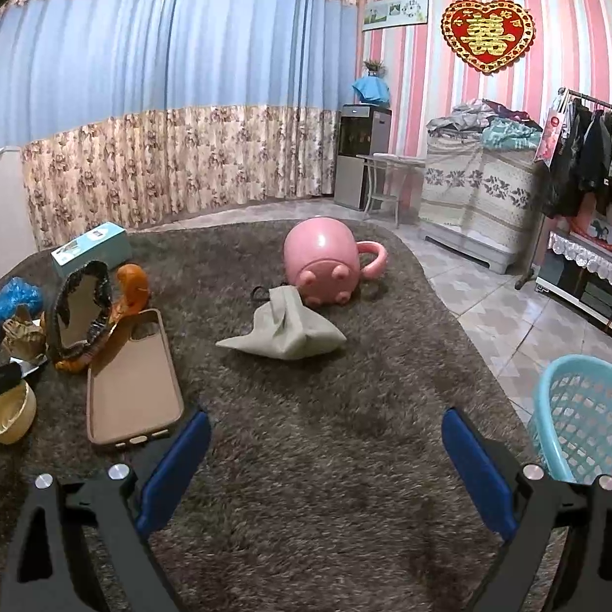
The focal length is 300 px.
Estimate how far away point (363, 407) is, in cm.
19.5
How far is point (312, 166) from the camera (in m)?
2.644
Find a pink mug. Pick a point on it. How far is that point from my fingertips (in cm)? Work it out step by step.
Where the fingertips would meet: at (327, 405), depth ≈ 12.9 cm
Pink mug: at (322, 251), depth ≈ 26.9 cm
Forward = object depth − fingertip depth = 26.9 − 12.9 = 14.0 cm
Right of the fingertips ≈ -0.3 cm
Down from the fingertips ≈ -10.0 cm
Straight-line distance = √(forward² + right² + down²) = √(14.0² + (-0.3)² + (-10.0)²) = 17.2 cm
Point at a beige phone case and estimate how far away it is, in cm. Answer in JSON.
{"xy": [133, 400], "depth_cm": 17.9}
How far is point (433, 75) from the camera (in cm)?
179.3
